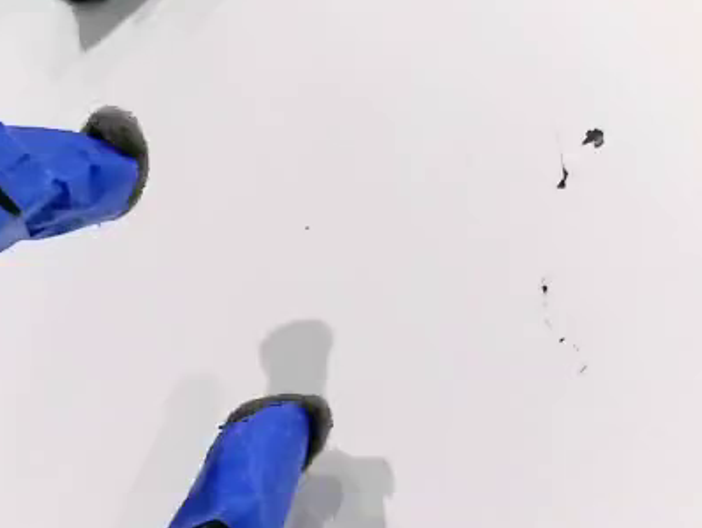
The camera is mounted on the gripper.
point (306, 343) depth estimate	6.1 in
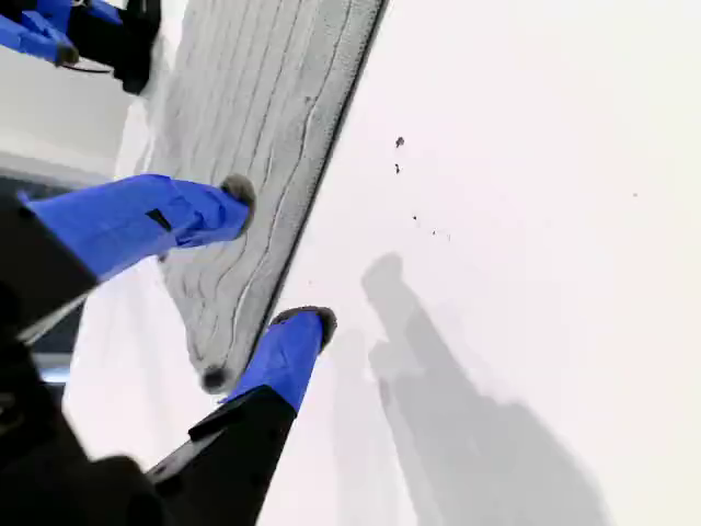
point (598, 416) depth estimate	3.8 in
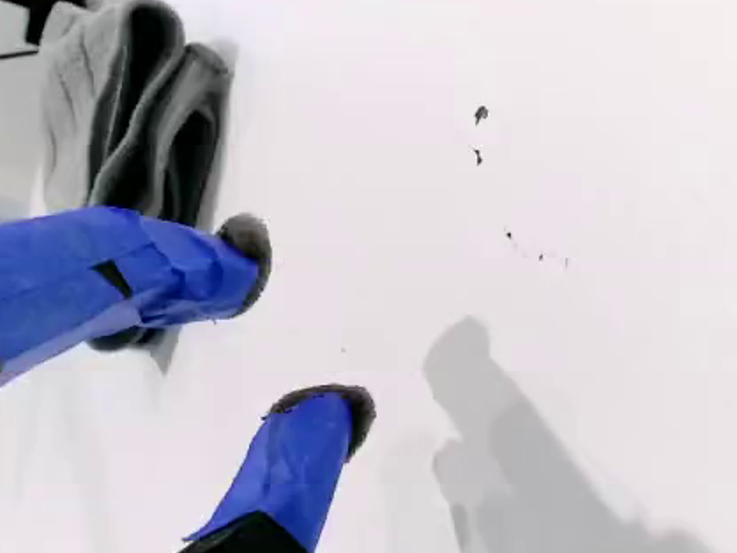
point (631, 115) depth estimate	4.9 in
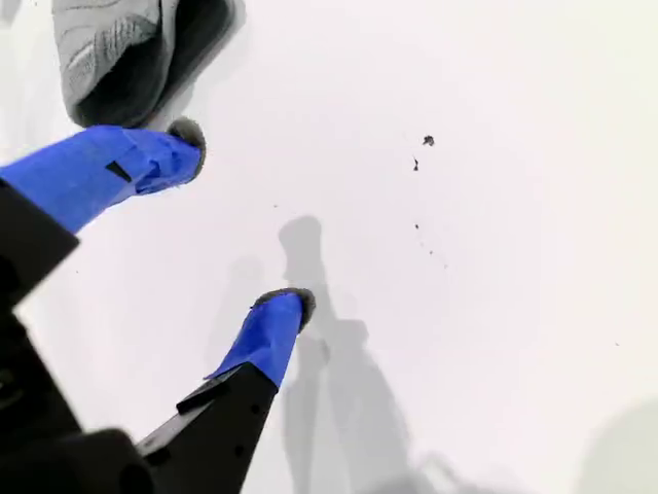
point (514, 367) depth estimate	5.1 in
